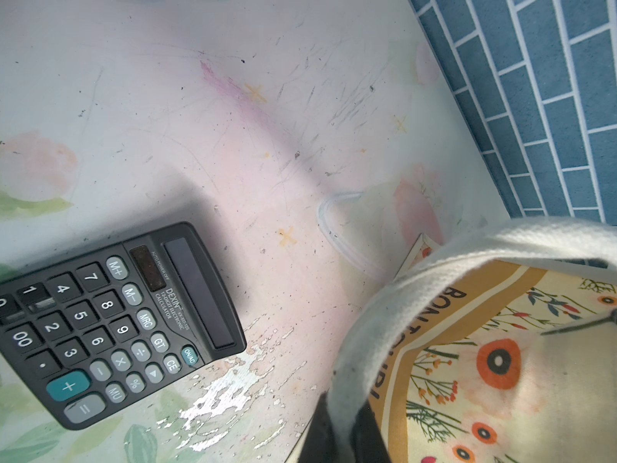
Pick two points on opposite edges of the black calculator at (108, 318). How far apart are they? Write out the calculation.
Physical span: about 12.0 cm
Edge pixels: (77, 255), (146, 396)
Apparent span = sqrt((146 - 77)^2 + (396 - 255)^2) = 157 px
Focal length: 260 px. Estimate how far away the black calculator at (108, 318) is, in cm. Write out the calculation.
Depth = focal length * physical span / apparent span = 260 * 12.0 / 157 = 19.9 cm
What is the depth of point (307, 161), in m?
0.298
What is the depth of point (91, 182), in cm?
20.2
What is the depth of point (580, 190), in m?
0.451
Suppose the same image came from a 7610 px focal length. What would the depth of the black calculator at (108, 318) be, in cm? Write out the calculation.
Depth = focal length * physical span / apparent span = 7610 * 12.0 / 157 = 581.7 cm
